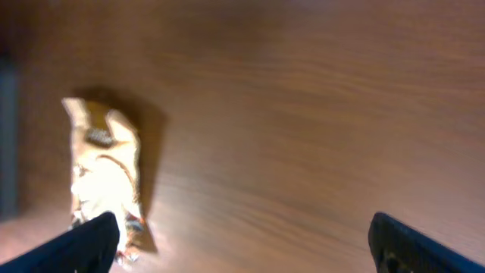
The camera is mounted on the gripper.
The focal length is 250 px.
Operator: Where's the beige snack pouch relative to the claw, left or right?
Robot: left
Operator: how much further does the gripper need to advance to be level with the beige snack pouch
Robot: 232 mm
